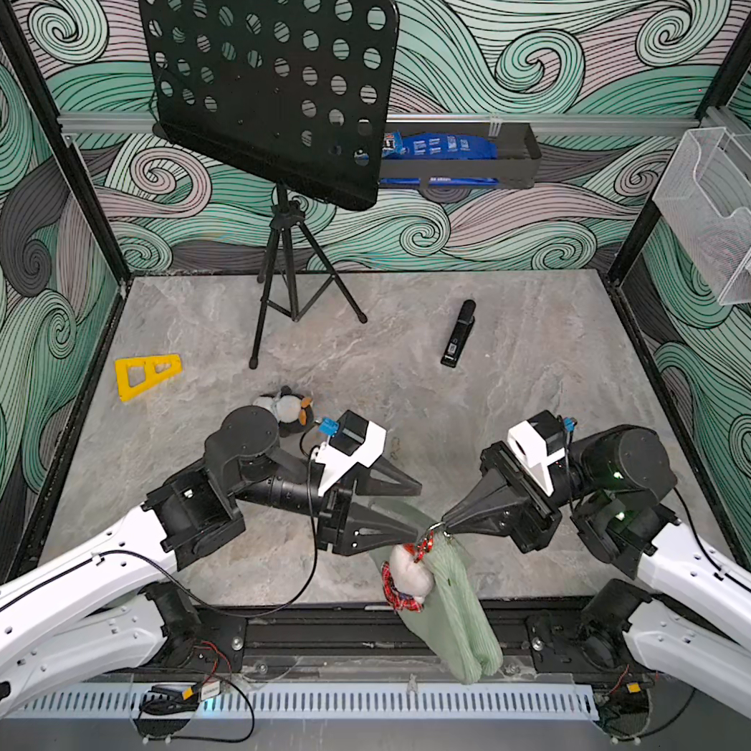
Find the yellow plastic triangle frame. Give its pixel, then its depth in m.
(138, 375), 1.037 m
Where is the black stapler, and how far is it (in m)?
(466, 316), 1.086 m
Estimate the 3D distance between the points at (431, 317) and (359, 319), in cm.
16.2
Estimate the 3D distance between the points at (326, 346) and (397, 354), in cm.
15.0
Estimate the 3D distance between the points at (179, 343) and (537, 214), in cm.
82.3
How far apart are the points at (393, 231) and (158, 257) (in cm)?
56.1
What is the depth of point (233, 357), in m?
1.084
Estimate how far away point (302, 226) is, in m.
0.943
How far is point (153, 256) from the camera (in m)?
1.242
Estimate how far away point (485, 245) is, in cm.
121.8
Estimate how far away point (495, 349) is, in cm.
109.5
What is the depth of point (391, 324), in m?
1.143
